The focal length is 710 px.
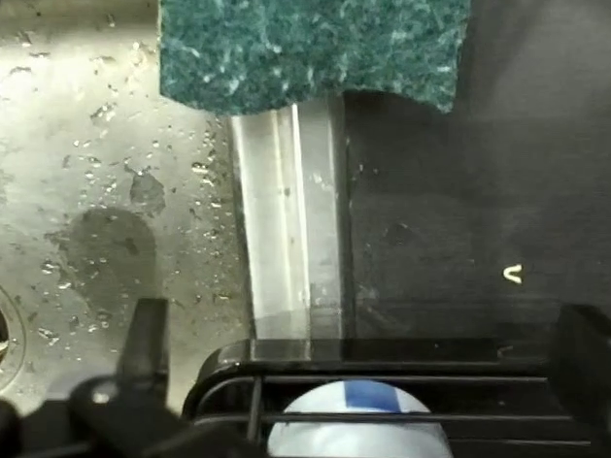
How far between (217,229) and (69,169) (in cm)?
10.2

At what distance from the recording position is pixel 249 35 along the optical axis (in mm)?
250

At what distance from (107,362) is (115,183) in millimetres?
133

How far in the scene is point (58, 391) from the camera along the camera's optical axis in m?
0.503

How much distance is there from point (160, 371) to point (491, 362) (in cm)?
18.0

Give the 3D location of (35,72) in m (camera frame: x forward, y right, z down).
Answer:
(0.420, -0.163, -0.095)

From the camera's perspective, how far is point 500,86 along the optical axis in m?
0.295

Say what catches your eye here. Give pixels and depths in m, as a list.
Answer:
- sink (77, 165): 0.442 m
- sponge (315, 5): 0.249 m

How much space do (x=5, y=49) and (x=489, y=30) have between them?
28.3 centimetres

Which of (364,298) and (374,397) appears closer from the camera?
(374,397)

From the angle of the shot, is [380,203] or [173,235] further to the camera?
[173,235]

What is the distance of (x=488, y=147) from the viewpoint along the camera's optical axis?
30.4cm

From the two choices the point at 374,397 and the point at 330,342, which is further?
the point at 330,342

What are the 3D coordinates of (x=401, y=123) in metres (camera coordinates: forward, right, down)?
(0.300, 0.039, -0.043)

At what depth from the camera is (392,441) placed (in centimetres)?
24.5

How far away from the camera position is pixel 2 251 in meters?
0.468

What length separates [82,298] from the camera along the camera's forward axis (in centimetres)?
47.7

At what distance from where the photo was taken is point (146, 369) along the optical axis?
0.400 feet
